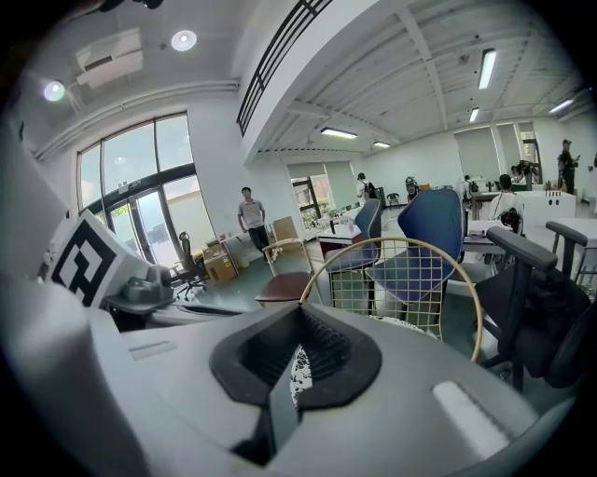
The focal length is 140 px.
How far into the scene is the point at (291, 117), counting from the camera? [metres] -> 2.18 metres
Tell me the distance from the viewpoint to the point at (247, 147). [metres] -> 2.65 metres
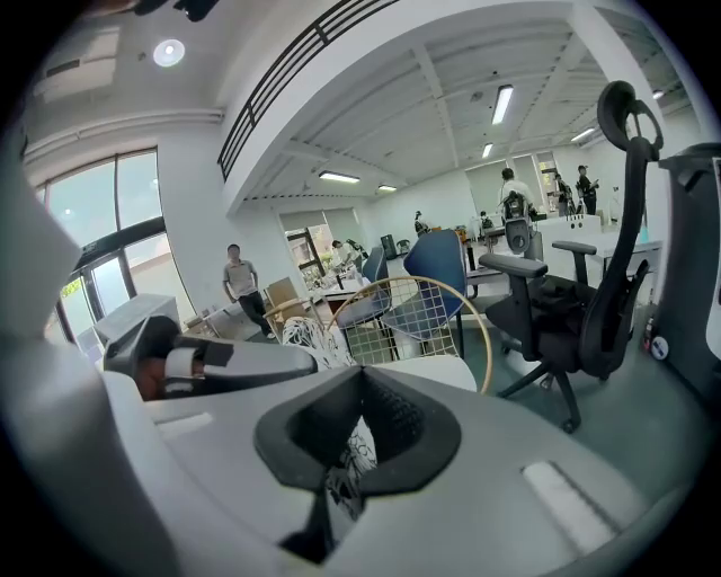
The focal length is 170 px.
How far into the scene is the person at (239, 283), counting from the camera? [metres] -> 2.16 metres
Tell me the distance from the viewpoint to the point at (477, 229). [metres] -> 4.61 metres
